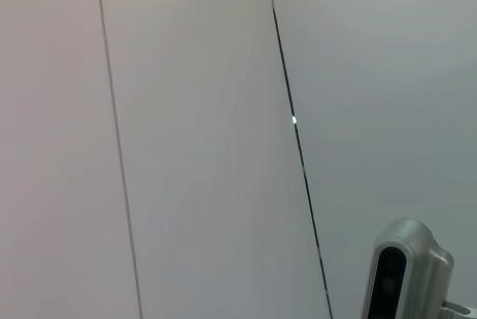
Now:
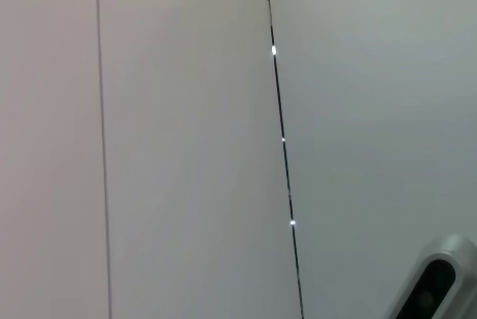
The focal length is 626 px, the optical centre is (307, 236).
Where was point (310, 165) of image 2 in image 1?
[321, 144]
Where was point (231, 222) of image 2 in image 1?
[248, 206]
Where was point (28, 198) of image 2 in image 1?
[53, 200]
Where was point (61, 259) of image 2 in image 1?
[89, 254]
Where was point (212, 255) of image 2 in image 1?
[232, 239]
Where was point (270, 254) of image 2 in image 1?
[289, 233]
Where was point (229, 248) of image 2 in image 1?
[248, 231]
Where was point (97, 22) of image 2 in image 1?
[100, 27]
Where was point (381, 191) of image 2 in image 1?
[392, 162]
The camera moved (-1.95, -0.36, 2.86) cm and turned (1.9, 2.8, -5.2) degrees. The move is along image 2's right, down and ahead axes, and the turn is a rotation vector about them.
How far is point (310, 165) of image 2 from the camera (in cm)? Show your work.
Same point in image 1: (321, 144)
Lens distortion: small
Without the rotation = (321, 144) rotated by (-1.9, -2.8, 5.2) degrees = (298, 165)
Parallax in x = 298 - 310 = -12 px
Pixels from centre = 298 - 307 = -9 px
Depth = (focal length * move right - pixels from centre * move ahead) / parallax = (626 * (-1.95) - (-9) * 2.86) / (-12) = (-1220.7 - (-25.74)) / (-12) = -1194.96 / (-12) = 99.6 cm
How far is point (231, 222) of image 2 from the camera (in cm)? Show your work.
Same point in image 1: (248, 206)
Lens distortion: small
Without the rotation = (248, 206) rotated by (-1.9, -2.8, 5.2) degrees = (219, 220)
Parallax in x = 219 - 231 = -12 px
Pixels from centre = 219 - 307 = -88 px
Depth = (focal length * move right - pixels from centre * move ahead) / parallax = (626 * (-1.95) - (-88) * 2.86) / (-12) = (-1220.7 - (-251.68)) / (-12) = -969.02 / (-12) = 80.8 cm
